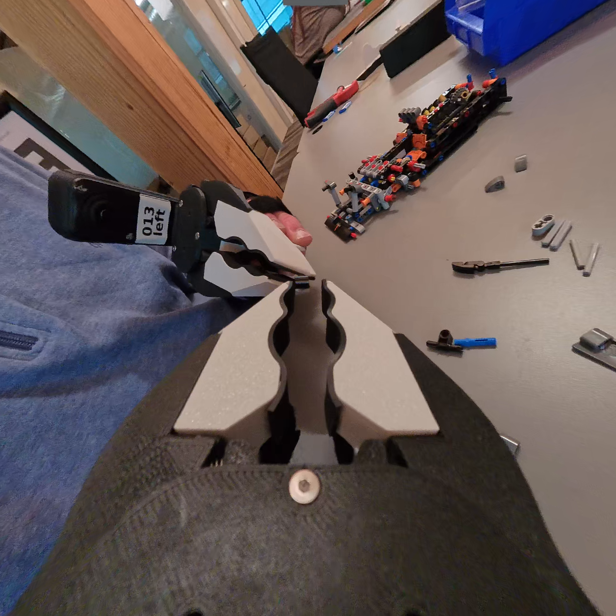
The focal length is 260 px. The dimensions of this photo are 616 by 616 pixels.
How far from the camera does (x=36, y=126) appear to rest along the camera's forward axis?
572mm

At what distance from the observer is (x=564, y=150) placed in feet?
0.723

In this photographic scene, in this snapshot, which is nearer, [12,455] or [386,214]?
[12,455]

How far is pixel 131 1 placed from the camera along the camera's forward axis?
1.740 ft

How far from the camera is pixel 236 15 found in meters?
4.219

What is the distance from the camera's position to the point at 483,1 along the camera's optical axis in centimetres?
36.1

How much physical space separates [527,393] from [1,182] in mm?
460

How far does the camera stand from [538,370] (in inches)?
5.93

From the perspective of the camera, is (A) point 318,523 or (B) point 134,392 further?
(B) point 134,392

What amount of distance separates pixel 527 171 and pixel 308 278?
232 millimetres

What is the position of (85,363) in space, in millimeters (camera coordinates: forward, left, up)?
(207, 178, -45)

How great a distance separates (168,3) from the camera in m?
3.285

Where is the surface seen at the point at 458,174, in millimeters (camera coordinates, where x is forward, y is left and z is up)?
(280, -163, 145)

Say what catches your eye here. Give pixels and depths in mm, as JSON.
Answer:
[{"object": "table", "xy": [433, 300], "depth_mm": 216}]

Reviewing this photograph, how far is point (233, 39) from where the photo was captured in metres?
3.951

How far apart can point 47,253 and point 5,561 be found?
0.733ft

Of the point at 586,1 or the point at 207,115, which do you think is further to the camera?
the point at 207,115

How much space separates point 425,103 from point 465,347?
43.8 cm
